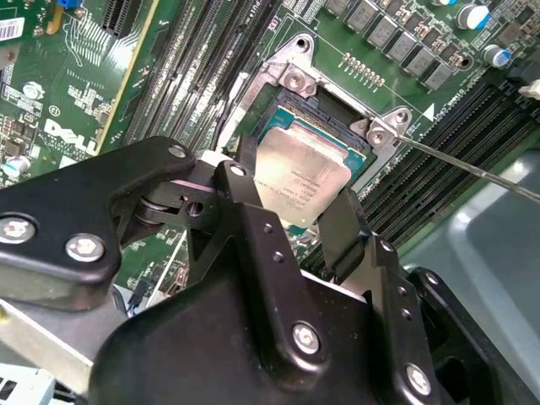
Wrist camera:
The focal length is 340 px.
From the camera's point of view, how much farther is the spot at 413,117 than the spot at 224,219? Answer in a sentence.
Relative to the camera, the spot at 413,117 is deeper than the spot at 224,219 by 5.8 centimeters.
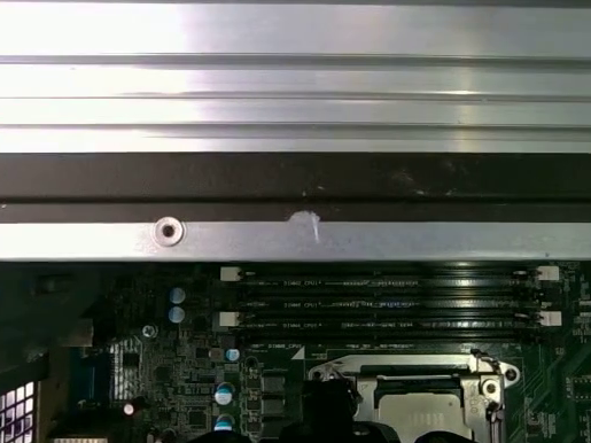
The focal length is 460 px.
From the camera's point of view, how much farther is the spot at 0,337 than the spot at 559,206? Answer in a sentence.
Relative to the camera, the spot at 0,337 is deeper than the spot at 559,206 by 5.1 centimeters.
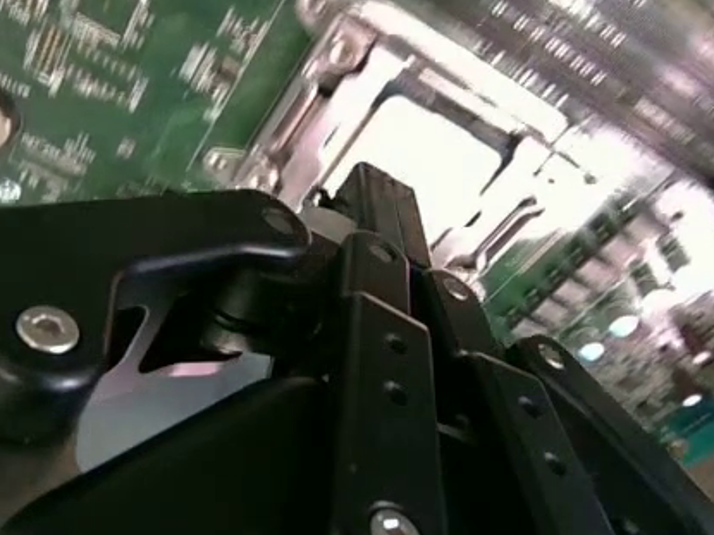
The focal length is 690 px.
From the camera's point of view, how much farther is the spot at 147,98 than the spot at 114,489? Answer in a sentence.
Relative to the camera, the spot at 147,98 is deeper than the spot at 114,489 by 12.7 centimeters.
